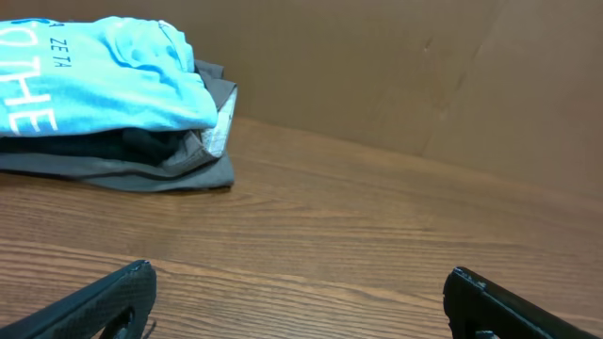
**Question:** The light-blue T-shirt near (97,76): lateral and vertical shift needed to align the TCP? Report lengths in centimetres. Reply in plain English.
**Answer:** Approximately 21 cm left and 2 cm up.

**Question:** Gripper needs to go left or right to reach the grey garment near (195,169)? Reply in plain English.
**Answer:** Easy: left.

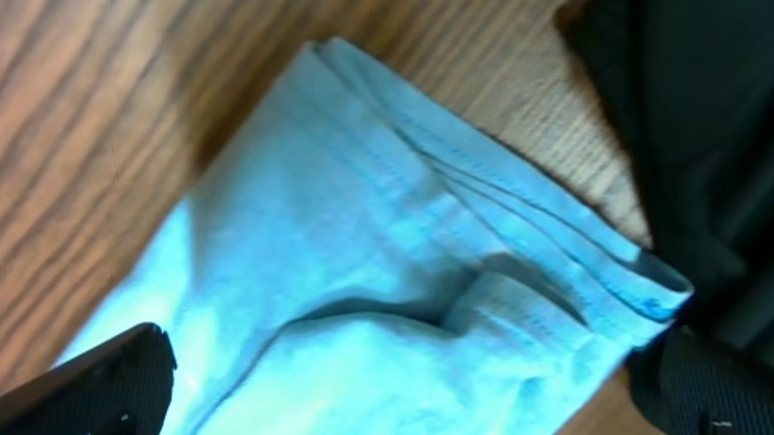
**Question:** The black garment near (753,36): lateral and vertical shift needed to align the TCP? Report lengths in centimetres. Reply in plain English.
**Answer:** Approximately 9 cm right and 4 cm up.

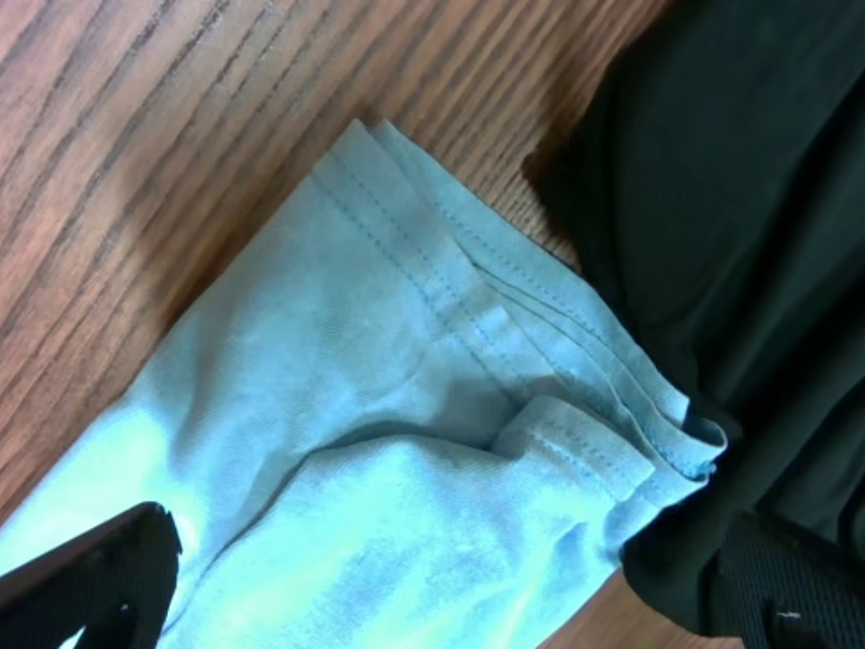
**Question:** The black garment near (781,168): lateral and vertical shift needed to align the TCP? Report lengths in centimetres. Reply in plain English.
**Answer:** Approximately 8 cm right and 5 cm up.

